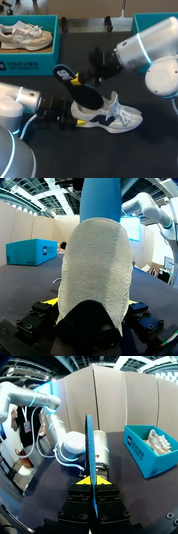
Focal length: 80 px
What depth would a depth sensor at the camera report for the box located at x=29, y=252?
12.5 in
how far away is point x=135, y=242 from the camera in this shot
77.4 in
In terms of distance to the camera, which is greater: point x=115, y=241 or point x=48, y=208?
point x=48, y=208
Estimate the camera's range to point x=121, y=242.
2.5 in
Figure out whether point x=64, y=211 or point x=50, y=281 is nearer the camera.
point x=50, y=281
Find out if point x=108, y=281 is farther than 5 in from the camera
no
